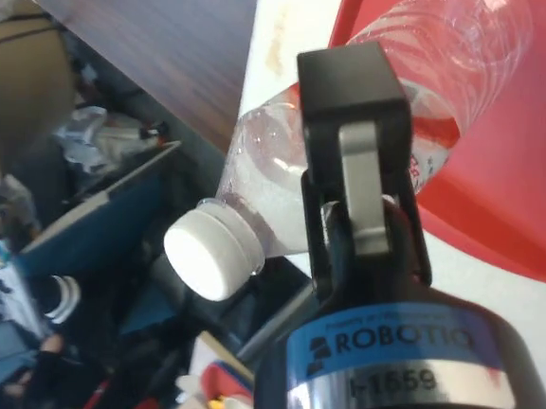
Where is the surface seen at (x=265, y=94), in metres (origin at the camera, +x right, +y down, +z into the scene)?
(-0.007, -0.108, 0.565)

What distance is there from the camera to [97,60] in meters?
2.281

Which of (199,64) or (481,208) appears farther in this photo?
(199,64)

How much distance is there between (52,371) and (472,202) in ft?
8.083

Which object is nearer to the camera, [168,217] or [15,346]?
[168,217]

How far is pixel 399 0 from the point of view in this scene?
16.15 inches

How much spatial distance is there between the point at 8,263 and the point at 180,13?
1760 mm

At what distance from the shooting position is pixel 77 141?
7.254 ft

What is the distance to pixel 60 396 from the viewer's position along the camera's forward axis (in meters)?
2.507

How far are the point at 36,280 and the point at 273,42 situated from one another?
1.640m

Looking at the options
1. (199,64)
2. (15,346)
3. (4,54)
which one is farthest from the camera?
(15,346)

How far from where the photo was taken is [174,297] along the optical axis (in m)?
2.078

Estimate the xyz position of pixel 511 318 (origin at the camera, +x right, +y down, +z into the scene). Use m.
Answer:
(0.212, 0.102, 0.514)

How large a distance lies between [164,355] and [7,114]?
1.436 m

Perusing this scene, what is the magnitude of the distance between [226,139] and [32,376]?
219.4 cm

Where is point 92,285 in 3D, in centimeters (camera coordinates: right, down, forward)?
(-61.2, 27.5, 195.9)

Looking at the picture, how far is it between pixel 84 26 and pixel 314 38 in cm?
41.1

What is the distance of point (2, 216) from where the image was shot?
1.959 meters

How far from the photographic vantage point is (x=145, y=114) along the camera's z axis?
7.539 ft

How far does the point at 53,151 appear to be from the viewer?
92.39 inches

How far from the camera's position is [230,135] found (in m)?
0.692

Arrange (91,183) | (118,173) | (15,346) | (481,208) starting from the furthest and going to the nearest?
(15,346), (91,183), (118,173), (481,208)
